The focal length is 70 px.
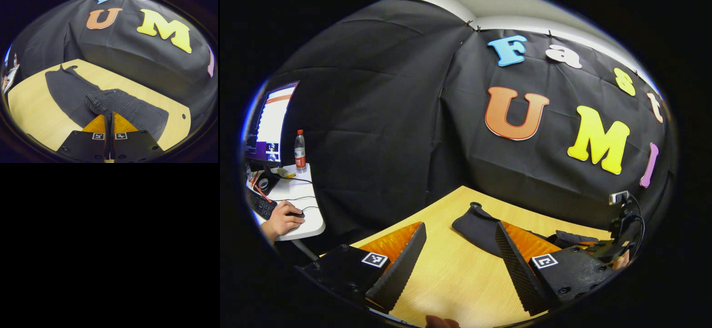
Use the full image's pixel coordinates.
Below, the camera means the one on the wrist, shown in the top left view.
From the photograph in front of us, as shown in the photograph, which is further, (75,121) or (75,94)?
(75,94)

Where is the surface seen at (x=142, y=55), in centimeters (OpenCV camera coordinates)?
(23.1, -20.8, 44.8)

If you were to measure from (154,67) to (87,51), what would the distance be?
2.029ft

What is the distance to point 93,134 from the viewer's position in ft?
0.199

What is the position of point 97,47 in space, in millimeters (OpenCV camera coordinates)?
(-102, -335, 573)

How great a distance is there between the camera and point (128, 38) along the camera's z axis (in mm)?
427

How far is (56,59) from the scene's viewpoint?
0.606 m

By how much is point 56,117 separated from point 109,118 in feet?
0.652

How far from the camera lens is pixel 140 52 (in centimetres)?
44.0

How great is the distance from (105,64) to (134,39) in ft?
1.129

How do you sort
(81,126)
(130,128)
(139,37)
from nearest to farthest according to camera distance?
(130,128), (81,126), (139,37)

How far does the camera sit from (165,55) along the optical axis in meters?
0.356

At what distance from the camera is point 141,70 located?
1.662 ft

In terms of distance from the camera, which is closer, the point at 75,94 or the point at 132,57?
the point at 75,94

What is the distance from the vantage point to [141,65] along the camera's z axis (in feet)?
1.602

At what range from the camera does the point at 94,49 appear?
23.47 inches

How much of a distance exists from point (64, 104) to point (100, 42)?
0.571m
